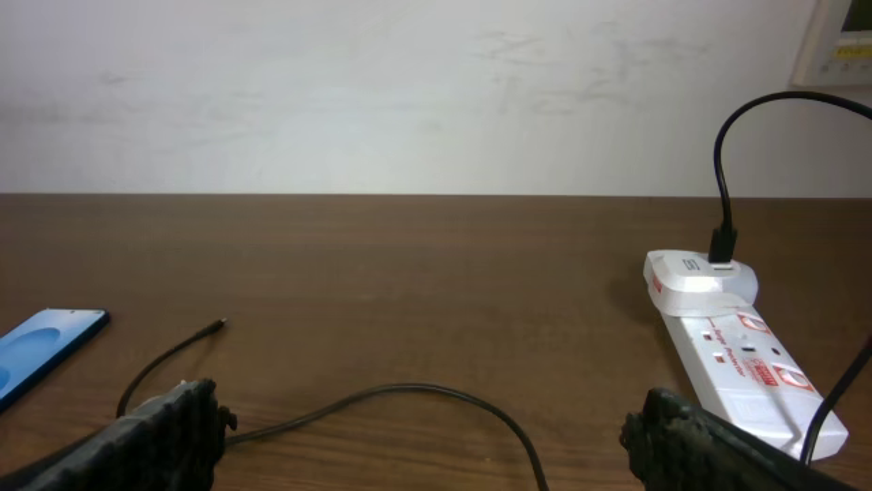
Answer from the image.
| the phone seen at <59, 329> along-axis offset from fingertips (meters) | 0.251 |
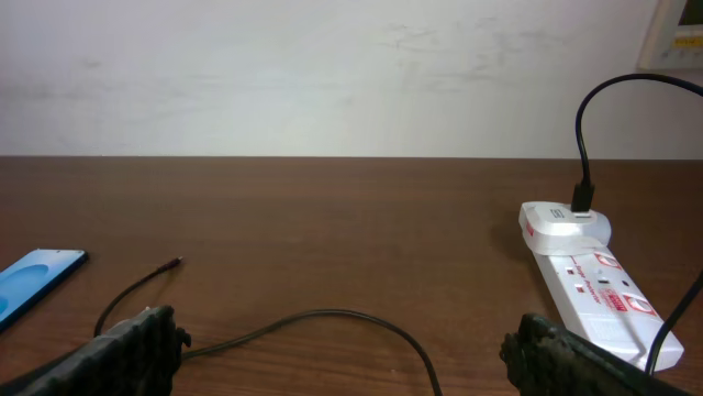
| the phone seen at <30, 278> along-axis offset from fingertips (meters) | 0.229 |
